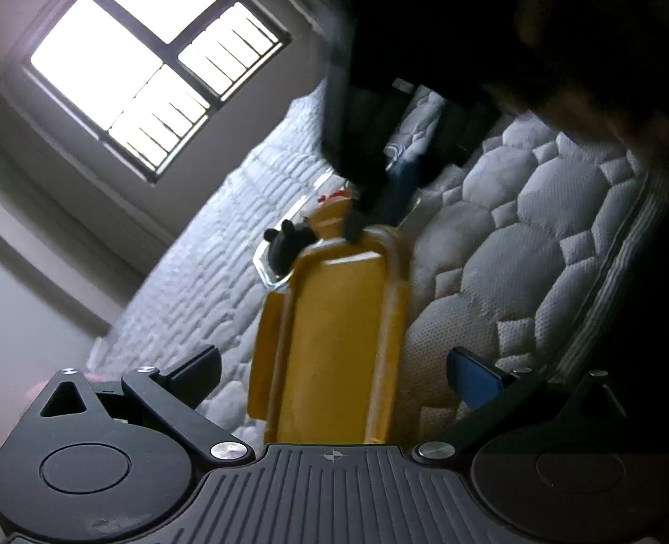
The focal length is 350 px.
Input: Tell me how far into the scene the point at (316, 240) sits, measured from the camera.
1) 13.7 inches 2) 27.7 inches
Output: 1
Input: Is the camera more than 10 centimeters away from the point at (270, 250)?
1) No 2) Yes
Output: 2
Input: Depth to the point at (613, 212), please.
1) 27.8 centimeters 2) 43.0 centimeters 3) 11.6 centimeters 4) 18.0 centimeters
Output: 4
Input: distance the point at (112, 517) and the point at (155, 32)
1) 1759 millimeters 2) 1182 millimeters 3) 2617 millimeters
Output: 3
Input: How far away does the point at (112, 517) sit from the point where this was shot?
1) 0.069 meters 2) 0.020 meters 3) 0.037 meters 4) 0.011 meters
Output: 3
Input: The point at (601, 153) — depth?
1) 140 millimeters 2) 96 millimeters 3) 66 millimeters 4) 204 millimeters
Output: 4
